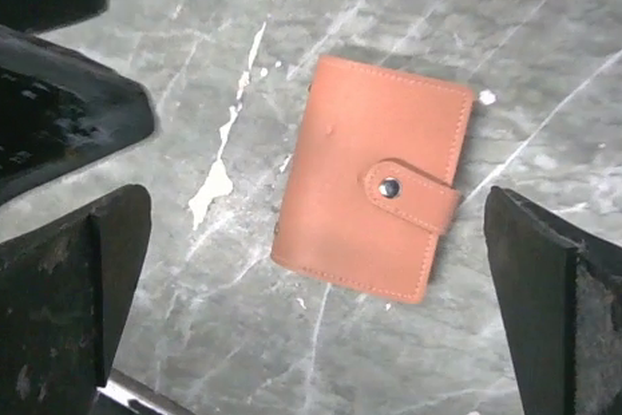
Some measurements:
The width of the card holder is 8 centimetres.
In camera coordinates, the card holder has a depth of 27 centimetres.
